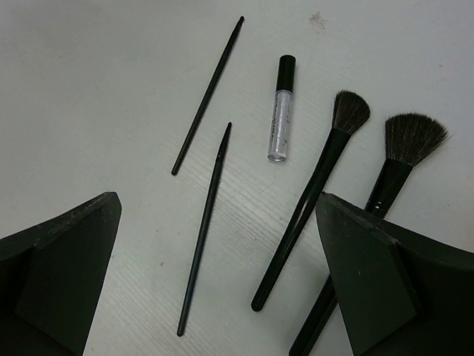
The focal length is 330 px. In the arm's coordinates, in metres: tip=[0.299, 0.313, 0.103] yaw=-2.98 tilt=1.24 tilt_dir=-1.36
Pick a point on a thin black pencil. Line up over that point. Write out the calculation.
Thin black pencil: pixel (230, 43)
Going straight down, the gripper lands at: (238, 232)
Offset right in the picture ≈ -0.002 m
Offset up in the picture ≈ 0.166 m
Picture right, in the arm's axes = (cos(yaw), sin(yaw)) = (cos(-2.98), sin(-2.98)) = (-0.987, -0.161)
Picture up, in the arm's axes = (-sin(yaw), cos(yaw)) = (0.161, -0.987)
Move = offset right · picture right + offset up · picture up = -0.002 · (-0.987, -0.161) + 0.166 · (0.161, -0.987) = (0.029, -0.164) m
Goal = tip + move = (0.299, 0.313) + (0.029, -0.164) = (0.328, 0.149) m
Distance to move = √(0.029² + (-0.164)²) = 0.167 m
Lined up before moving (within 0.02 m)? 0.167 ≥ 0.02, so no
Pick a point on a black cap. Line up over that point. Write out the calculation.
Black cap: pixel (286, 69)
Going straight down, the gripper lands at: (238, 232)
Offset right in the picture ≈ 0.044 m
Offset up in the picture ≈ 0.128 m
Picture right, in the arm's axes = (cos(yaw), sin(yaw)) = (cos(-2.98), sin(-2.98)) = (-0.987, -0.161)
Picture up, in the arm's axes = (-sin(yaw), cos(yaw)) = (0.161, -0.987)
Move = offset right · picture right + offset up · picture up = 0.044 · (-0.987, -0.161) + 0.128 · (0.161, -0.987) = (-0.023, -0.133) m
Goal = tip + move = (0.299, 0.313) + (-0.023, -0.133) = (0.276, 0.180) m
Distance to move = √((-0.023)² + (-0.133)²) = 0.135 m
Lined up before moving (within 0.02 m)? 0.135 ≥ 0.02, so no
